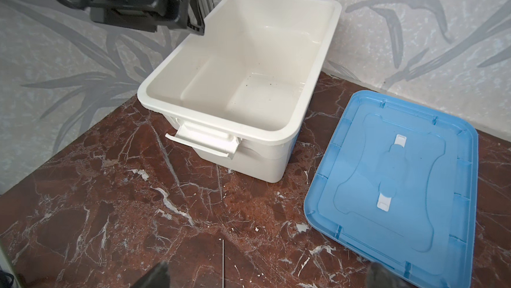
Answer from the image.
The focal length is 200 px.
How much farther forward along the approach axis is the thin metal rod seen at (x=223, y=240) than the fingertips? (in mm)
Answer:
182mm
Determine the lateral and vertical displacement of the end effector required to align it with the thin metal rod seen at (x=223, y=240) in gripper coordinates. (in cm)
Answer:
left by 6.9cm, down by 18.2cm
